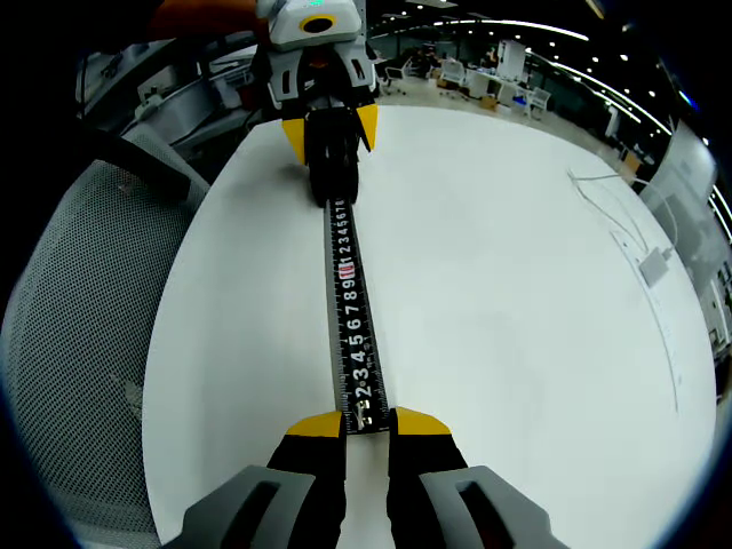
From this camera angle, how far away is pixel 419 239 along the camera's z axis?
7.23 inches

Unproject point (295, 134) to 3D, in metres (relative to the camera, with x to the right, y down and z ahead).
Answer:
(-0.073, -0.156, 0.198)

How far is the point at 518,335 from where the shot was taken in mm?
140

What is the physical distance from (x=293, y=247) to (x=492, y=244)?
0.532ft

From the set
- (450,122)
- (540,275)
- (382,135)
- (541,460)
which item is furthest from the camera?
(450,122)

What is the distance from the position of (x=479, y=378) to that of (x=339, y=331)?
0.090 metres

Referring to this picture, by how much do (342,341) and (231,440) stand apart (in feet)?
0.315

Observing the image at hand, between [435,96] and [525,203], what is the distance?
3660 mm

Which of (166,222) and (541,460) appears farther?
(166,222)

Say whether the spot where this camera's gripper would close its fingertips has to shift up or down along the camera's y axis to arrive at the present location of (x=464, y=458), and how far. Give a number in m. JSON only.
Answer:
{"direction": "down", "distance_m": 0.031}

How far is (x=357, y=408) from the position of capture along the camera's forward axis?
11.5 cm

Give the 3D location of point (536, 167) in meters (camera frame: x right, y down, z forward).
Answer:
(0.246, -0.181, 0.259)

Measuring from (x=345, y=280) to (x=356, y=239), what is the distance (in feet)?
0.127

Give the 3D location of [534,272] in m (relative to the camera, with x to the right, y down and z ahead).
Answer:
(0.136, -0.015, 0.165)

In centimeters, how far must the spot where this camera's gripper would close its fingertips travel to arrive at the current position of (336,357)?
3.5

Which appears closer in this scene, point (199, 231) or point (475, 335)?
point (475, 335)

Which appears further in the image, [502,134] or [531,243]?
[502,134]

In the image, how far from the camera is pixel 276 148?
0.305 metres

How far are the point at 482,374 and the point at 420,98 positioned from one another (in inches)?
138.87

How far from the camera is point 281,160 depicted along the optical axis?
27.1cm

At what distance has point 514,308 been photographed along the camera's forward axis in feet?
0.493

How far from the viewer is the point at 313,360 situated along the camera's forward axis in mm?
137

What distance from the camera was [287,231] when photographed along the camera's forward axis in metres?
0.192

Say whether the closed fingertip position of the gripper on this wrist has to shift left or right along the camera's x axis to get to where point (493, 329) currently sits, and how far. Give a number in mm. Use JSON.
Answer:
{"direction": "right", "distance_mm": 78}

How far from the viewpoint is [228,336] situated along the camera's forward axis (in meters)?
0.145

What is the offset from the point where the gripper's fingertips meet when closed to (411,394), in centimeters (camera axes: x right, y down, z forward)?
(1.9, -0.4, 0.0)

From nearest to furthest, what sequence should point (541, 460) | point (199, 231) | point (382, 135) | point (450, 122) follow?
point (541, 460), point (199, 231), point (382, 135), point (450, 122)
